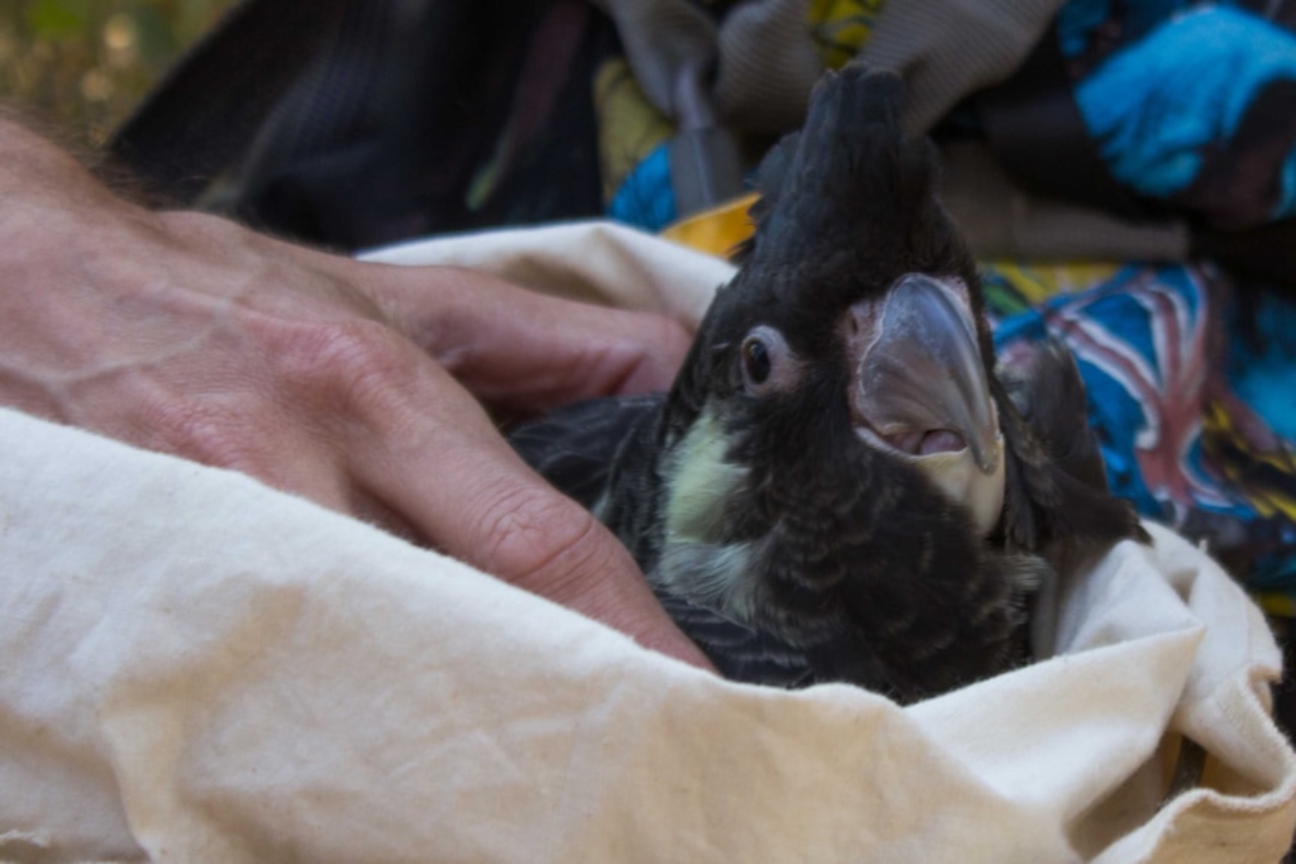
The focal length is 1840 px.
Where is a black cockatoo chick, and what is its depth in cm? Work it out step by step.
Position in the image: (847, 435)
Opposite edges: (833, 74), (856, 682)
Apparent size = sqrt((856 - 833)**2 + (682 - 74)**2) = 608 px
Actual size ~ 14.0 cm
Depth = focal length * actual size / apparent size = 1840 * 14.0 / 608 = 42.4 cm
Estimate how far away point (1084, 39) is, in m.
0.582
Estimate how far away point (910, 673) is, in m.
0.421
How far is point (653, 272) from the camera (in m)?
0.551
